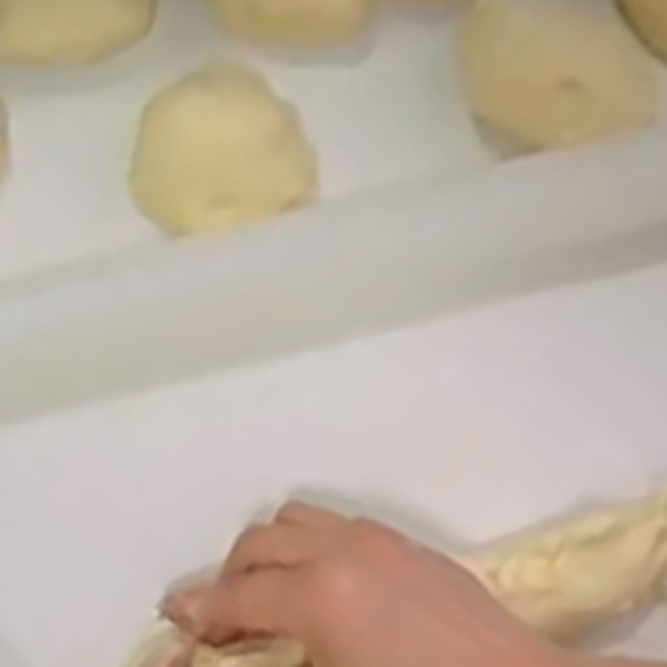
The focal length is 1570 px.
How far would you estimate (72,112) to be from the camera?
59.3 cm

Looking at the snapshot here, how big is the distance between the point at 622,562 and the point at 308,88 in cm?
20.8

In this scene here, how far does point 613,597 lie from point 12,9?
29.9 centimetres

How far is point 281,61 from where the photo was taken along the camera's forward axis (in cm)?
59.9

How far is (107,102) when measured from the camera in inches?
23.39

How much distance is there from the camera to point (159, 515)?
1.879 feet

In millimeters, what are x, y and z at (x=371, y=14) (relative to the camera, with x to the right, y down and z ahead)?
(15, -124, 611)

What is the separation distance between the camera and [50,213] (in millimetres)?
586

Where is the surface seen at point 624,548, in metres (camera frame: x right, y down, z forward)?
(0.098, 0.073, 0.551)

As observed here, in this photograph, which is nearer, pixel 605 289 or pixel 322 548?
pixel 322 548

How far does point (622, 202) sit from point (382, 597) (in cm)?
19.8

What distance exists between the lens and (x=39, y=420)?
570 mm

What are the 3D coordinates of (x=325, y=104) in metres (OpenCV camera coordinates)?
(-0.003, -0.088, 0.601)

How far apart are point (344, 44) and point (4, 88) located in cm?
13.2

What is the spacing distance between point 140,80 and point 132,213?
0.05 metres

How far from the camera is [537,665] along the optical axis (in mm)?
480

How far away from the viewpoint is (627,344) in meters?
0.60

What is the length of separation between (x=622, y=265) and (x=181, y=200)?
168 millimetres

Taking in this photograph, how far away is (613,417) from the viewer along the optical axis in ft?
1.96
